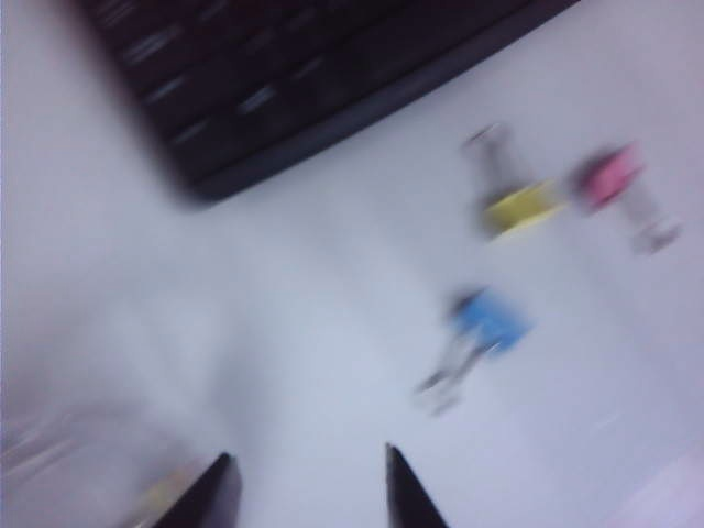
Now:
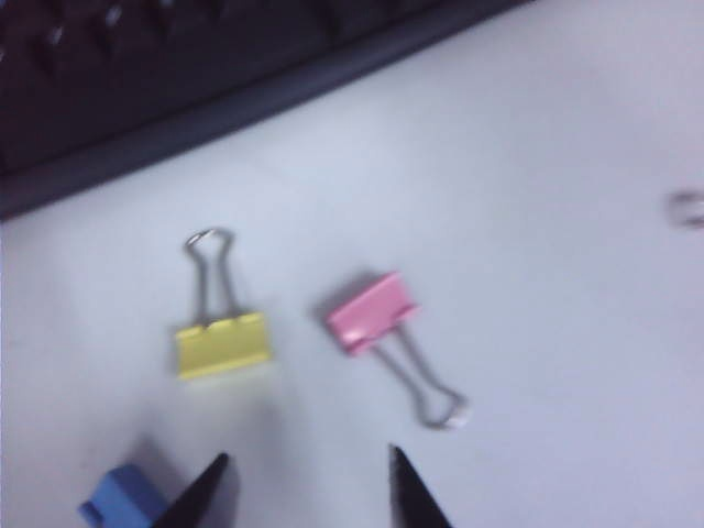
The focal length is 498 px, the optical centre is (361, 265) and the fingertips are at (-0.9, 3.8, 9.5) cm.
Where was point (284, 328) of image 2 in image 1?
[558, 190]
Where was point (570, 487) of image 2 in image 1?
out of view
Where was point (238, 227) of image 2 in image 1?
[512, 122]
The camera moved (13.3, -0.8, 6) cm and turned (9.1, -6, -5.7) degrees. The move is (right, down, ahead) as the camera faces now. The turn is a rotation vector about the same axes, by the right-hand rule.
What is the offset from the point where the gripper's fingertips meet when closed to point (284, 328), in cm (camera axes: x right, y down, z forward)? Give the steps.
In image 1: (558, 190)
Lens distortion: small
Corrected for the turn = (558, 190) rotated by (-9.1, 6, 5.7) degrees = (622, 291)
Disparity in x = 622 - 284 = 338 px
Pixels from centre = 622 - 361 = 261 px
Depth = (focal length * move right - pixels from centre * move ahead) / disparity = (498 * 13.3 - 261 * 6) / 338 = (6623.4 - 1566) / 338 = 5057.4 / 338 = 15.0 cm
Right of the camera = (x - centre x) * depth / focal length = (284 - 361) * 15.0 / 498 = -2.3 cm
Down from the camera = (y - centre y) * depth / focal length = (328 - 265) * 15.0 / 498 = 1.9 cm
From the fingertips = (right, down, depth) - fingertips = (-2.3, 1.9, 15.0) - (-0.9, 3.8, 9.5) = (-1.4, -1.9, 5.5) cm
Would the fingertips close on that exact spot? no
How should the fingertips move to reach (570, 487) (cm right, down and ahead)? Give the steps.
In image 1: out of view, so can't triangulate
Depth by eye: about 13.9 cm
Right of the camera = (x - centre x) * depth / focal length = (570 - 361) * 13.9 / 498 = 5.8 cm
Down from the camera = (y - centre y) * depth / focal length = (487 - 265) * 13.9 / 498 = 6.2 cm
From the fingertips = (right, down, depth) - fingertips = (5.8, 6.2, 13.9) - (-0.9, 3.8, 9.5) = (6.7, 2.4, 4.4) cm
Would the fingertips close on that exact spot? no
